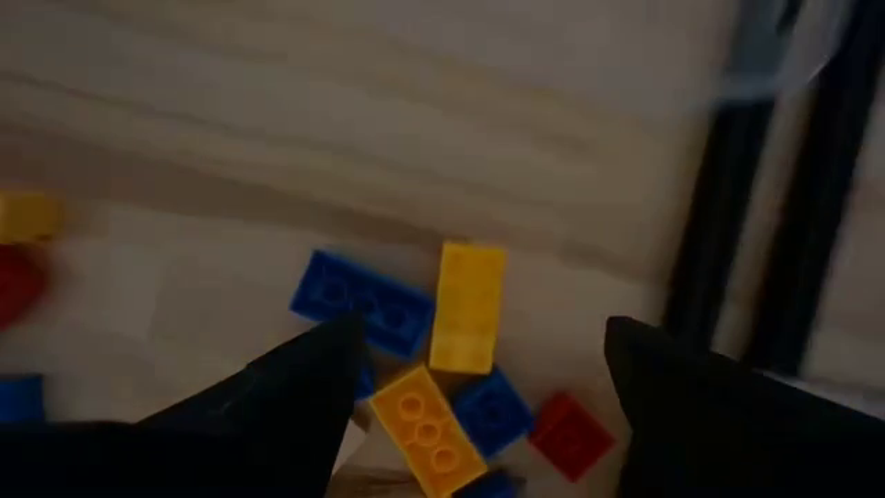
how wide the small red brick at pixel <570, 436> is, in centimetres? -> 3.9 centimetres, roughly.
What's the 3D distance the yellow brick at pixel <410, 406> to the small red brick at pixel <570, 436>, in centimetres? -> 8.5 centimetres
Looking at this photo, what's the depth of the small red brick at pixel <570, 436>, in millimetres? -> Its depth is about 232 millimetres.
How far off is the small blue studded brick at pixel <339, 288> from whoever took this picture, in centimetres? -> Around 21.9 centimetres.
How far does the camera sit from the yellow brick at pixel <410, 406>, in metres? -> Estimated at 0.225 metres.
